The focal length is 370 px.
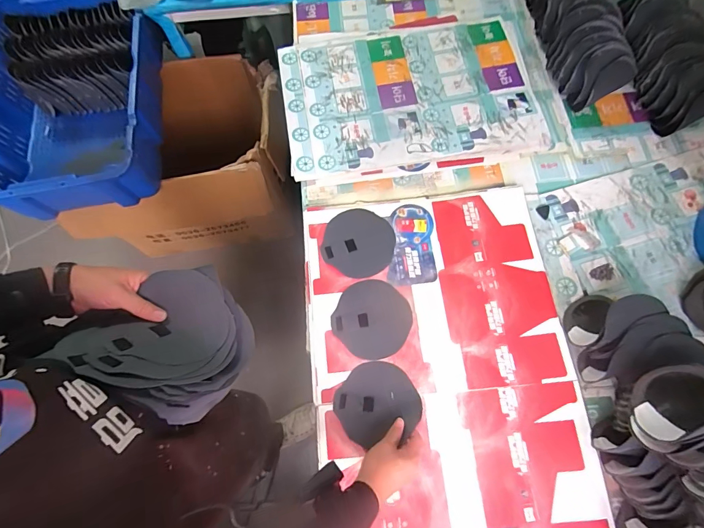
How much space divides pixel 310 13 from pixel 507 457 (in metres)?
1.178

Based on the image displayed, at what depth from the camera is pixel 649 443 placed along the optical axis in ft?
1.727

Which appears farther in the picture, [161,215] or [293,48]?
[161,215]

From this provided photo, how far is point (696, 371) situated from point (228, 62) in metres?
1.381

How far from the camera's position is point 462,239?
0.766 metres

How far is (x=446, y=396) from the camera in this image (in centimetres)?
66.7

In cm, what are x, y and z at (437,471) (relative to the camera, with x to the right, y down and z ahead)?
(14.7, 35.5, 63.0)

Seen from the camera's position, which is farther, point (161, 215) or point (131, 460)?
point (161, 215)

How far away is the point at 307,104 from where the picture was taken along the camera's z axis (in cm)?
90.0

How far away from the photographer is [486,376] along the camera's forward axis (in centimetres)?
67.4

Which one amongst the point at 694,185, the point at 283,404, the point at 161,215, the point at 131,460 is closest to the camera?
the point at 131,460

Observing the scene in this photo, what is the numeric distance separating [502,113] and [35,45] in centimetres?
129.1

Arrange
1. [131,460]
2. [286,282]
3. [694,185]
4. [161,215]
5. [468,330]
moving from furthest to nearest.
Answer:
[286,282] > [161,215] > [694,185] > [468,330] > [131,460]

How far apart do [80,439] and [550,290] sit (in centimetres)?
76.3

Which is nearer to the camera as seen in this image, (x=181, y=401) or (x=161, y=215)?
(x=181, y=401)

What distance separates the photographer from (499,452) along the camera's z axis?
63.9cm

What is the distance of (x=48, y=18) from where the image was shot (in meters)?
1.119

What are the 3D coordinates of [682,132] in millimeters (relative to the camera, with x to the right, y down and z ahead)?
(784, -312, 872)

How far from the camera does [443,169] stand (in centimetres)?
83.5

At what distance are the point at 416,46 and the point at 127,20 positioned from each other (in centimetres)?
83.0

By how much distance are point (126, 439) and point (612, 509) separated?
2.458 ft

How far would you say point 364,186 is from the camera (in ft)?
2.695

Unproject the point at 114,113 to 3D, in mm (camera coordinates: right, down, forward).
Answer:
(-727, -461, 1126)
